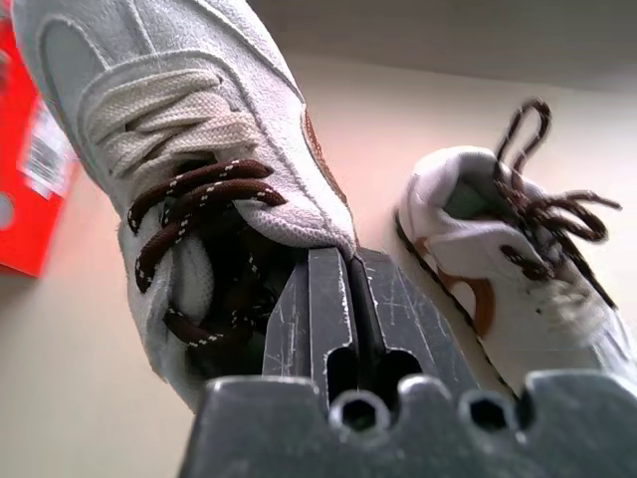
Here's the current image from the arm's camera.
[request] Looking at this photo, what's the depth of the held shoe at pixel (x=190, y=130)? Roughly is fine.
[reply] 101mm
[request] Next, the distance between the surface at (x=555, y=272) and the surface at (x=57, y=58). Roughly is fine.
[reply] 175mm
[request] From where this photo was taken, how far away is the surface at (x=555, y=272)? Roughly is fine.
[reply] 144mm
[request] how far apart the surface at (x=141, y=278) and the held shoe at pixel (x=190, y=130)
Roughly is fine.
[reply] 39mm
[request] In terms of distance to the camera, which is greater: the surface at (x=231, y=168) or the surface at (x=431, y=316)?
[reply] the surface at (x=231, y=168)
[request] What is the depth value of the surface at (x=141, y=278)? Roughly is fine.
[reply] 95mm
[request] What's the camera depth reading for the surface at (x=214, y=178)? Roughly is fine.
[reply] 94mm
